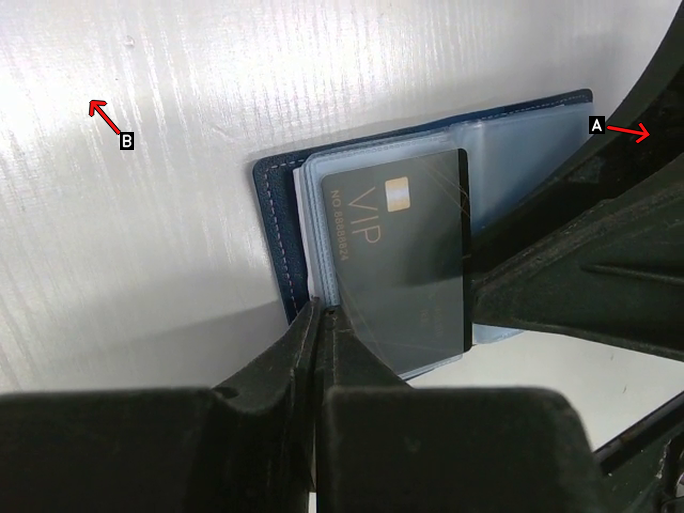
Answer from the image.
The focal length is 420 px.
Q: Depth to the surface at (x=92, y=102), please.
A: 11.1 cm
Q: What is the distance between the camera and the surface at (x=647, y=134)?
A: 13.6 cm
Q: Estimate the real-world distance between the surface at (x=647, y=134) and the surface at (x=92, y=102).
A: 16.8 cm
